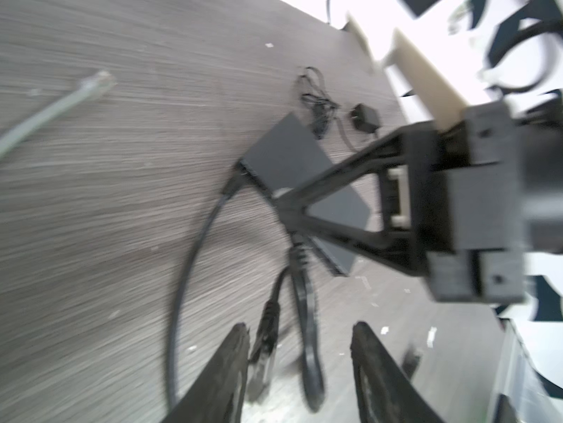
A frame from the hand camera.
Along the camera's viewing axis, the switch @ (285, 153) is 24.8cm out.
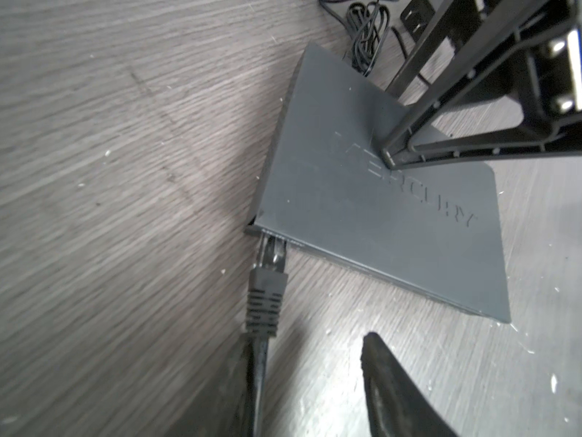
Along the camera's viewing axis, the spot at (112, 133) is 10.2cm out.
